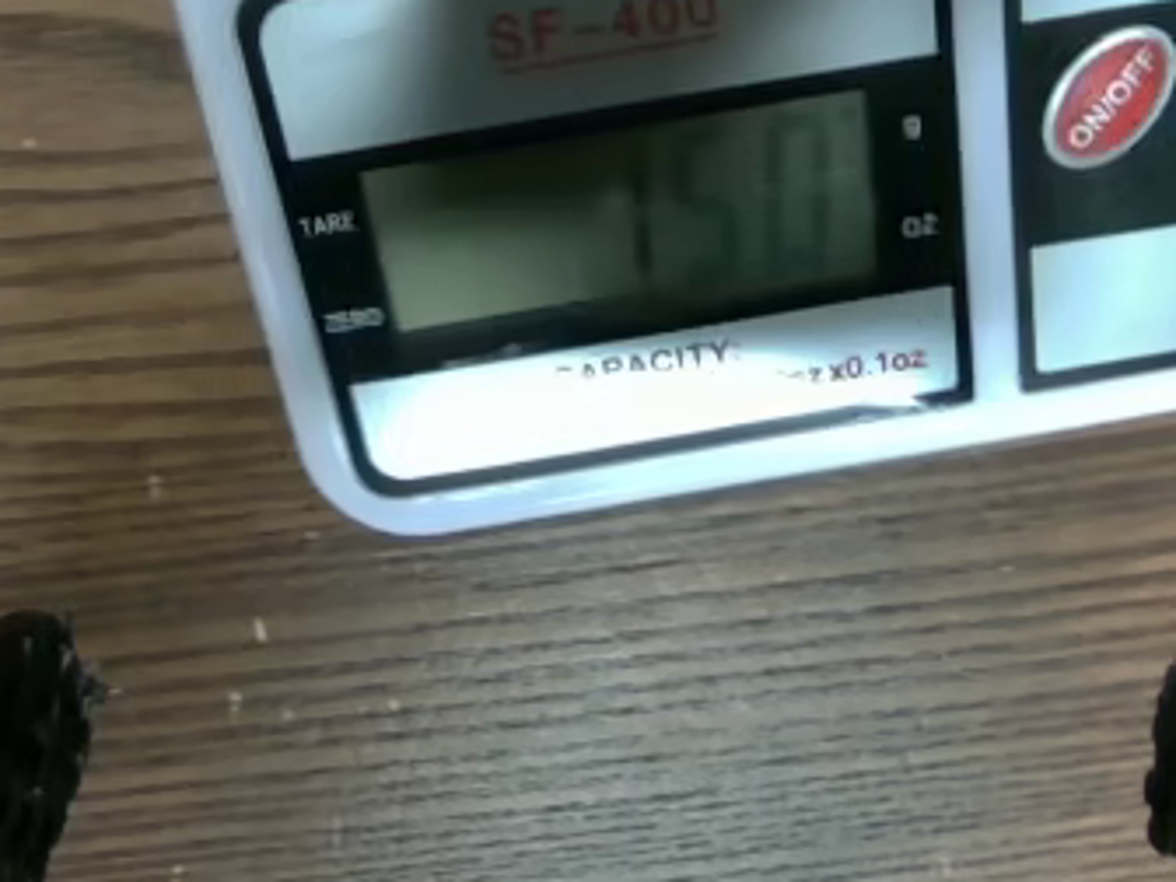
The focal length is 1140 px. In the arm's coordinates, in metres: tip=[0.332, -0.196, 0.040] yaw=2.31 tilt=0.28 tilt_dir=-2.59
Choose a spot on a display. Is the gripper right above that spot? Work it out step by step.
Display: pixel (621, 204)
Spot straight below the gripper: (617, 527)
Offset right in the image ≈ 0.000 m
Offset up in the image ≈ 0.037 m
Image right, in the arm's axes = (cos(yaw), sin(yaw)) = (cos(2.31), sin(2.31)) = (-0.674, 0.739)
Image up, in the arm's axes = (-sin(yaw), cos(yaw)) = (-0.739, -0.674)
Move = offset right * image right + offset up * image up = 0.000 * (-0.674, 0.739) + 0.037 * (-0.739, -0.674) = (-0.027, -0.025) m
New position = tip + move = (0.332, -0.196) + (-0.027, -0.025) = (0.305, -0.221) m
Distance to move = sqrt((-0.027)^2 + (-0.025)^2) = 0.037 m
Lined up (within 0.02 m)? 0.037 >= 0.02, so no
